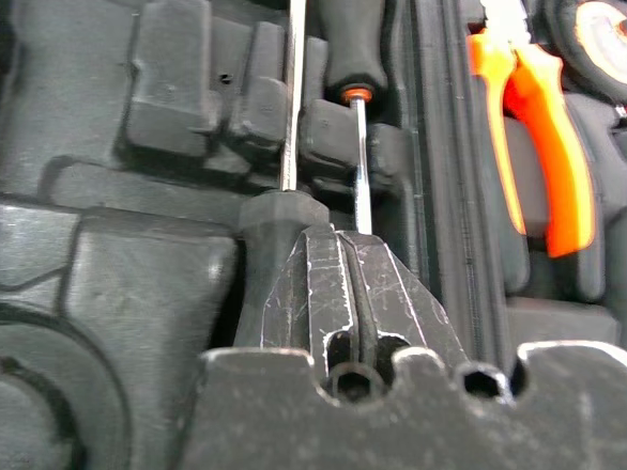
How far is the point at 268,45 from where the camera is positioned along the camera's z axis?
0.417 ft

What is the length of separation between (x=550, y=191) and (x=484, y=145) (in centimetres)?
3.6

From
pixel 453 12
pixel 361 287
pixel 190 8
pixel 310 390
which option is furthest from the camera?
pixel 453 12

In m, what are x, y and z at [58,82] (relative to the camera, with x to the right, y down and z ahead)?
(-0.070, -0.042, 0.115)

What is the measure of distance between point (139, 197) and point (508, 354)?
109 mm

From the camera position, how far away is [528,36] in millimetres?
173

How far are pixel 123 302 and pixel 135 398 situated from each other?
0.020m

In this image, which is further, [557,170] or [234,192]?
[557,170]

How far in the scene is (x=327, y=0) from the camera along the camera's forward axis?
5.61 inches

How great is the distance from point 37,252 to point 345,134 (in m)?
0.084

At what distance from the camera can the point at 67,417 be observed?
0.083m

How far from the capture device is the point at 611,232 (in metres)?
0.157

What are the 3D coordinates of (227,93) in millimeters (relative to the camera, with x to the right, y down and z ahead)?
(-24, -40, 118)

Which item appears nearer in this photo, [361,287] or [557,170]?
[361,287]

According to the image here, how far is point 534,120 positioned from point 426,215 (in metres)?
0.074

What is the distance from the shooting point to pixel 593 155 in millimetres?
161

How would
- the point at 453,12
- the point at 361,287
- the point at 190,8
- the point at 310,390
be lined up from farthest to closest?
the point at 453,12 > the point at 190,8 > the point at 361,287 > the point at 310,390

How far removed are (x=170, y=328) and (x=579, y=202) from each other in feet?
0.460

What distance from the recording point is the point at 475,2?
0.167 m

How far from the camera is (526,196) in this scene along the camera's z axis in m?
0.151

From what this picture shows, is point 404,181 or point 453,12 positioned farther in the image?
point 453,12

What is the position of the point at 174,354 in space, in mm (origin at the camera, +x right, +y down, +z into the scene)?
(-29, 25, 89)

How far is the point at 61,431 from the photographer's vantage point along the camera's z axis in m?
0.082
